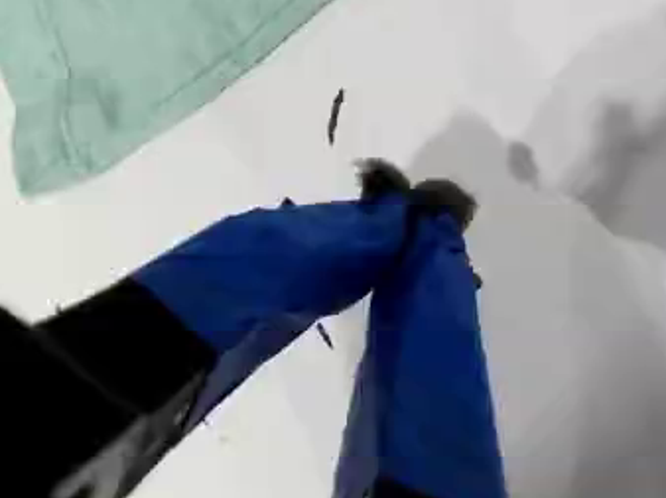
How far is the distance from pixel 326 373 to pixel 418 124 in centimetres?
5.7

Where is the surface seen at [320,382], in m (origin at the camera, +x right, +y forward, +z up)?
(-0.003, 0.200, -0.028)

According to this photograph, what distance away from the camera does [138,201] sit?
0.233m

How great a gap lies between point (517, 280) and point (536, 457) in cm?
3.1

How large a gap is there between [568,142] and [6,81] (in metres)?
0.163

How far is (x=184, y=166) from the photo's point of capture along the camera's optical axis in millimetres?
221

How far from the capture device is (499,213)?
0.165 metres

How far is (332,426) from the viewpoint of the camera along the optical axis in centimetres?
19.9

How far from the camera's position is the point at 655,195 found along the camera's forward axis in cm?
14.8

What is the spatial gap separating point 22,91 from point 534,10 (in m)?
0.150

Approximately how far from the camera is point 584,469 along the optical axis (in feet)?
0.528

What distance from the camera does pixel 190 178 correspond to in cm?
22.1

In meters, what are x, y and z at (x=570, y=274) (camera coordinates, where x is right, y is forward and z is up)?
(0.039, 0.158, -0.004)

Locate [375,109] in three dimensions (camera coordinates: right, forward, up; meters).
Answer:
(0.008, 0.180, 0.026)

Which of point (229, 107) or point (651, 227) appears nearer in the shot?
point (651, 227)

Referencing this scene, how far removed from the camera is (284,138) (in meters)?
0.199

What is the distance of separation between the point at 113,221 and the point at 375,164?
87 mm

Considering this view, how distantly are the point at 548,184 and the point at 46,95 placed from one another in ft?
0.472

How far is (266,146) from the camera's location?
0.202m

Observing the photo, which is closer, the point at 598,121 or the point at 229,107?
the point at 598,121
